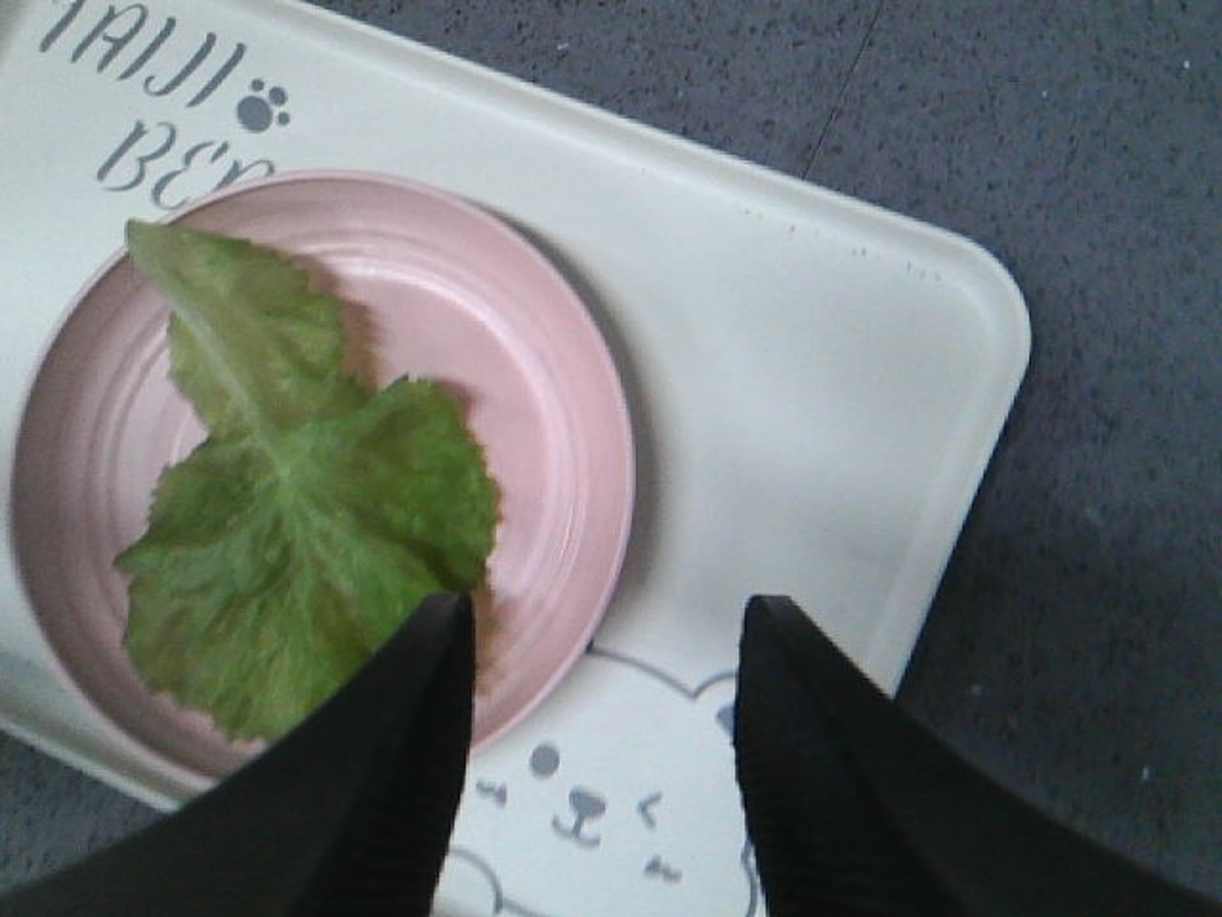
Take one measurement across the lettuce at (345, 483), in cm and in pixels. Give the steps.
True span: about 10.4 cm
Opposite edges: (161, 478), (495, 488)
Apparent span = sqrt((495 - 161)^2 + (488 - 478)^2) = 334 px
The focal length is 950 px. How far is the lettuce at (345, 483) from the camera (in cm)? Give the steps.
Depth = focal length * true span / apparent span = 950 * 10.4 / 334 = 29.6 cm
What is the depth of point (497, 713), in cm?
29.4
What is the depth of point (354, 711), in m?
0.087
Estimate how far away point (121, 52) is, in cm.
33.9
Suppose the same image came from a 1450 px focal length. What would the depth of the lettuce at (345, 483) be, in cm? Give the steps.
Depth = focal length * true span / apparent span = 1450 * 10.4 / 334 = 45.1 cm
